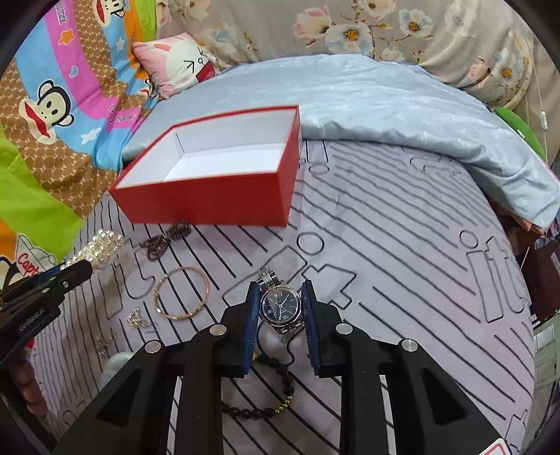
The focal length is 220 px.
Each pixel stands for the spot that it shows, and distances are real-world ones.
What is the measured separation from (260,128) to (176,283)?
0.256 meters

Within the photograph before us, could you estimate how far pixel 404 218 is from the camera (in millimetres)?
200

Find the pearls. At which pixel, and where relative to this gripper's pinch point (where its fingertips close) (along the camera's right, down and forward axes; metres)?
(102, 250), offset (-0.177, -0.022, 0.030)

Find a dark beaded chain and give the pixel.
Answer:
(166, 240)

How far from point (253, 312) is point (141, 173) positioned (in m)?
0.295

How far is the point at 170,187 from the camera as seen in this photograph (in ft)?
0.625

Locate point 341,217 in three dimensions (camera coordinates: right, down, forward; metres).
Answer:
(0.061, -0.019, 0.212)

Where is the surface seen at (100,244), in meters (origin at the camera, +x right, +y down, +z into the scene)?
(-0.178, 0.009, 0.159)

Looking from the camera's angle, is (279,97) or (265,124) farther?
(279,97)

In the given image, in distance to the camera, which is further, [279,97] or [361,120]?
[279,97]

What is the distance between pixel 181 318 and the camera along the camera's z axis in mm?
166

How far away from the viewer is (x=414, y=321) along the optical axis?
0.447ft

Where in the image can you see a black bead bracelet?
(265, 399)

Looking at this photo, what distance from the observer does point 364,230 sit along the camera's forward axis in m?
0.198

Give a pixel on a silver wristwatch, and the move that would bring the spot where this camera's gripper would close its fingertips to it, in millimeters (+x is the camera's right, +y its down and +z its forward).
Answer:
(280, 304), offset (-2, 1, -14)

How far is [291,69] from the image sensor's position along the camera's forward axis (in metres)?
0.670

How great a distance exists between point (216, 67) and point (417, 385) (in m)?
1.253

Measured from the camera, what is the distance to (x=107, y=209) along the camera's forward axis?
0.969 ft

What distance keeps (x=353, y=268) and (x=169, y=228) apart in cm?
19.9

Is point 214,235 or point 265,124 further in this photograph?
point 265,124

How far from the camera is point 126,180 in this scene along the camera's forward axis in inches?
9.45
